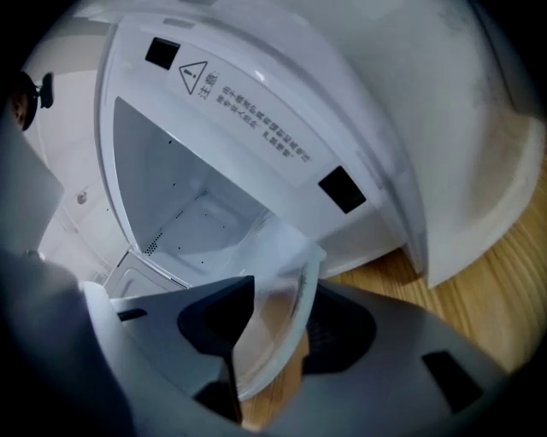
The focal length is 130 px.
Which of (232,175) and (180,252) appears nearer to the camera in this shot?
(232,175)

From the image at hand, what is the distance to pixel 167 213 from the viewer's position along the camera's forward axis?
0.775 ft

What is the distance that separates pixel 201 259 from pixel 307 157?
330 millimetres

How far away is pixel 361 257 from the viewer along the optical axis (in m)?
0.08

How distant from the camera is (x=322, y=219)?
6.5cm

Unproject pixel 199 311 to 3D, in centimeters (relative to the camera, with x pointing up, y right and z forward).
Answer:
(-4.1, -3.3, 4.2)

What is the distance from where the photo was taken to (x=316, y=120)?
3.8 cm

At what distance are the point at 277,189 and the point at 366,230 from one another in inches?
2.15

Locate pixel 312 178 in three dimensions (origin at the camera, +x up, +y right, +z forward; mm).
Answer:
(15, 14, 52)

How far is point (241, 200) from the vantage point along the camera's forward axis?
0.38 metres

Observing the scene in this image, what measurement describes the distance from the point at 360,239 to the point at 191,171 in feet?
1.06

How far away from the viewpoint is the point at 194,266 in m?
0.25

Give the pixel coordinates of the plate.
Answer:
[286, 291]

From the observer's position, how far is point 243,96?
34mm

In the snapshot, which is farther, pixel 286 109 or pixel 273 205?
pixel 273 205

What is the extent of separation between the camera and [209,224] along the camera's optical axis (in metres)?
0.34

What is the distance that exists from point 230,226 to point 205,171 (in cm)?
17.5

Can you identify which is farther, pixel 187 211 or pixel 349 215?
pixel 187 211
